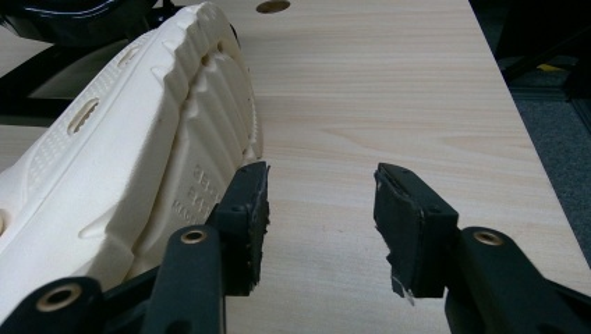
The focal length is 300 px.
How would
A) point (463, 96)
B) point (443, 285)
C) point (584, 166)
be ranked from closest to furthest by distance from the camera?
point (443, 285), point (463, 96), point (584, 166)

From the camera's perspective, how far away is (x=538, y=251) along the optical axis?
0.517 ft

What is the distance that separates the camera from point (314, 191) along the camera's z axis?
0.659 feet

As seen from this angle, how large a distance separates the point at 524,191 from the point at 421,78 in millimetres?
131

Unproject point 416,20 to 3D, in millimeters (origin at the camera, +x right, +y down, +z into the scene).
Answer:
(140, -169, 347)

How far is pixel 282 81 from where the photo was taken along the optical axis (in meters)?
0.294

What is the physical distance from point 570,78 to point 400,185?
4.614 feet

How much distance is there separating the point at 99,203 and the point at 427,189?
0.307 feet

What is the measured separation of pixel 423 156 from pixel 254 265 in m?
0.170

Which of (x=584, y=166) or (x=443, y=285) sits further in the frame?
(x=584, y=166)

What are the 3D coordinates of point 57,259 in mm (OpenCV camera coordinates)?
(-64, 25, 81)

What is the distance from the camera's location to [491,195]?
183mm

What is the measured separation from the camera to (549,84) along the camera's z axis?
1.127 meters

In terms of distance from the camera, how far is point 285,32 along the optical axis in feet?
1.196

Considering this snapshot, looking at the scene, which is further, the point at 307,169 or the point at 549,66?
the point at 549,66

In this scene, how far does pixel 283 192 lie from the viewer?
0.667 feet

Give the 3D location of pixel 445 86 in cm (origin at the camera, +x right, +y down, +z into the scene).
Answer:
(12.9, -6.8, 25.8)

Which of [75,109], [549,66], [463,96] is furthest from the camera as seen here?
[549,66]

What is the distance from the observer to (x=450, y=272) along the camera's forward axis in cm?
7.1

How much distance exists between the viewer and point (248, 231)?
72mm

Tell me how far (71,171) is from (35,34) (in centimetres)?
15.8

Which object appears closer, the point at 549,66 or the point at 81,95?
the point at 81,95

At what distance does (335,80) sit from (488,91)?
5.06 inches
